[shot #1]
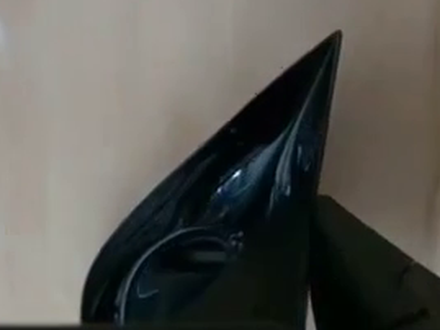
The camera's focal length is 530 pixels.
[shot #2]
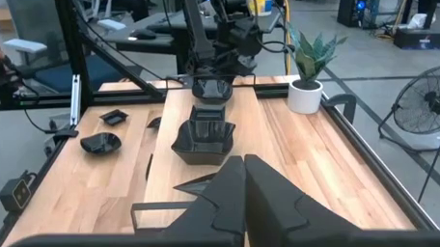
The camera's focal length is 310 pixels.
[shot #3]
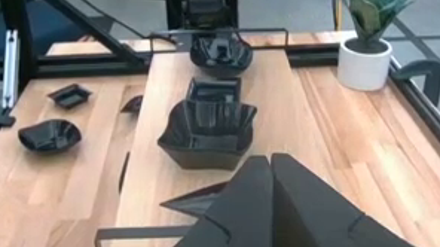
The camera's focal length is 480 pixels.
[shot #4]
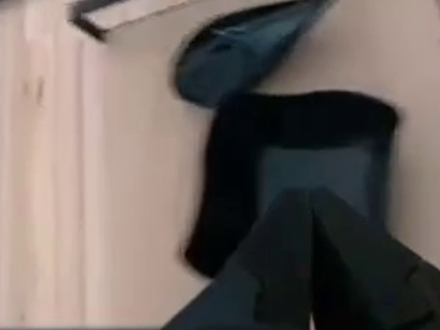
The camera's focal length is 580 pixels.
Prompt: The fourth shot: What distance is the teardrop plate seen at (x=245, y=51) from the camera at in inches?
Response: 11.7 inches

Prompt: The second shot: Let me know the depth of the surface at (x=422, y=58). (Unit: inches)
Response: 146.3 inches

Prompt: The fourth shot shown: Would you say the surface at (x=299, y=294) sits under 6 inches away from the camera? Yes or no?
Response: yes

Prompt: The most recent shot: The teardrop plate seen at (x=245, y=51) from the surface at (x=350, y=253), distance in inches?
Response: 9.1 inches

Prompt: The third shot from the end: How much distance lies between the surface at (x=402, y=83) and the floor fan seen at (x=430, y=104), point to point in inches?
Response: 45.8 inches

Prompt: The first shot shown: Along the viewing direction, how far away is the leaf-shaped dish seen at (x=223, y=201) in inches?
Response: 4.3 inches

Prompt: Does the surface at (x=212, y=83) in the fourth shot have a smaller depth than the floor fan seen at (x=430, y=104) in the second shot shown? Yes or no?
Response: yes

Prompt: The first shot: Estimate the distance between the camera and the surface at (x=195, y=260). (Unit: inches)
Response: 4.3 inches

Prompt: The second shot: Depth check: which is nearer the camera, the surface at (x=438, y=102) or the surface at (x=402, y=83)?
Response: the surface at (x=438, y=102)

